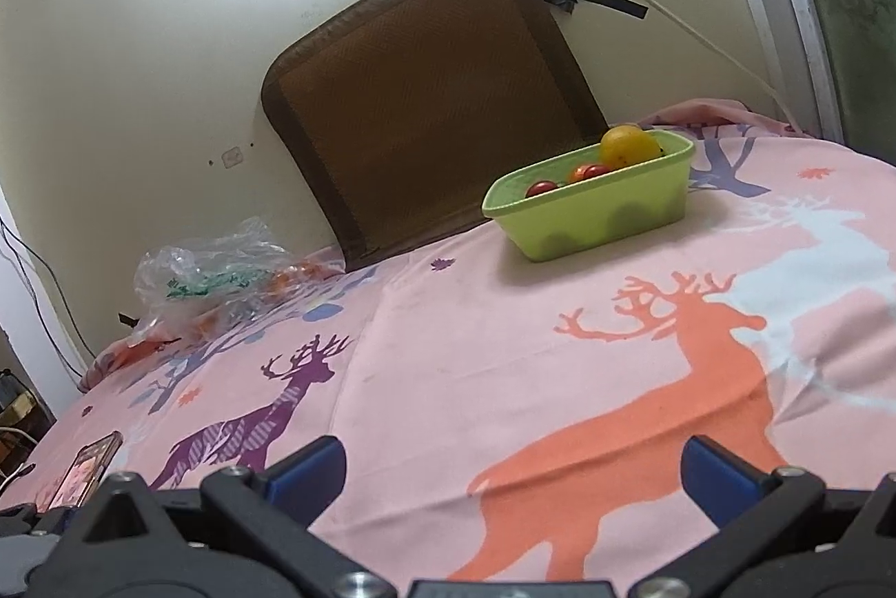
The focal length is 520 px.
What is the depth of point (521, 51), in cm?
56.5
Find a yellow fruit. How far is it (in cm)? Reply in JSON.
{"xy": [624, 145], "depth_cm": 42.8}
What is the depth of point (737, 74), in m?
0.587
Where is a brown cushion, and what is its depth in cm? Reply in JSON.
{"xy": [448, 79], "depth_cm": 58.0}
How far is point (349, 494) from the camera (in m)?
0.233
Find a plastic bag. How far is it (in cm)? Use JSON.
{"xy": [199, 288], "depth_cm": 58.8}
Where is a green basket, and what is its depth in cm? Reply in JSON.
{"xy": [578, 216], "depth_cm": 36.5}
